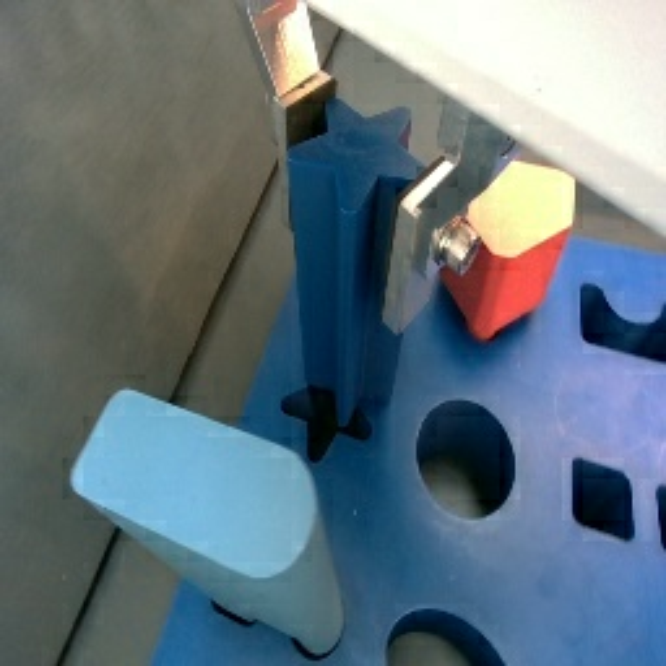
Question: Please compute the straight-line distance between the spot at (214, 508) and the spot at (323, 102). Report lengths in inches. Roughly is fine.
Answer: 4

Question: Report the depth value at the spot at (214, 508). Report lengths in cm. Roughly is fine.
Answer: 8

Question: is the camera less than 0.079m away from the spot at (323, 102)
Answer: No.

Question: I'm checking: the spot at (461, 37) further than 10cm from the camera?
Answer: No.

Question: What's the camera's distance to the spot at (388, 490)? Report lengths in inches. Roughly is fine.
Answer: 7

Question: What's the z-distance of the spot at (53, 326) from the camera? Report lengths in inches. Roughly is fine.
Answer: 9

